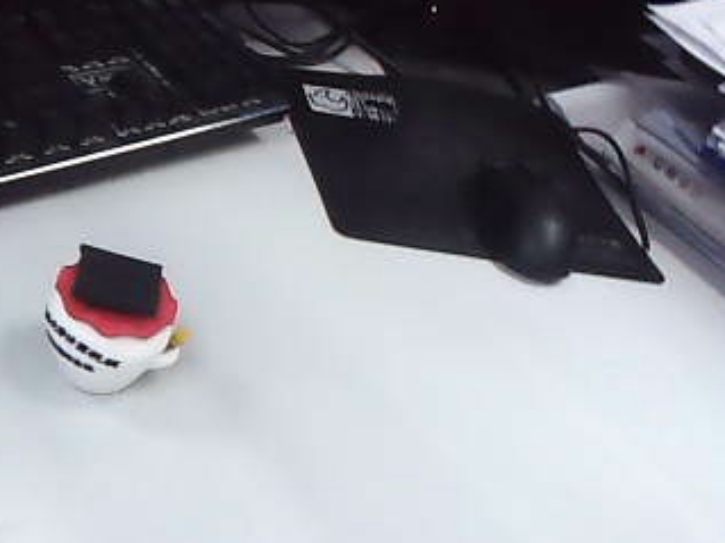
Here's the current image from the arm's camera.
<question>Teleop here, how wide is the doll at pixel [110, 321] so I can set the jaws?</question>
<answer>5.5 centimeters.</answer>
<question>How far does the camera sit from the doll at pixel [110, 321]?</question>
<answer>41.3 centimeters.</answer>
